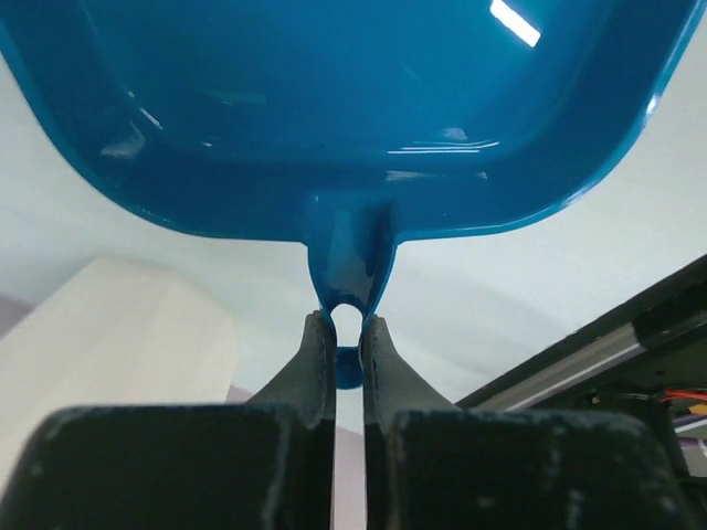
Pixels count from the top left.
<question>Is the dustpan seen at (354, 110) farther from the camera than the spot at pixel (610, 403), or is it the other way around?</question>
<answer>The spot at pixel (610, 403)</answer>
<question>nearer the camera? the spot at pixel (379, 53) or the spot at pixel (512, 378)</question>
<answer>The spot at pixel (379, 53)</answer>
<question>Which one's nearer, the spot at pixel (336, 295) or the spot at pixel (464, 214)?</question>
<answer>The spot at pixel (464, 214)</answer>
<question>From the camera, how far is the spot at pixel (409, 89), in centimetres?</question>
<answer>10.7 cm</answer>
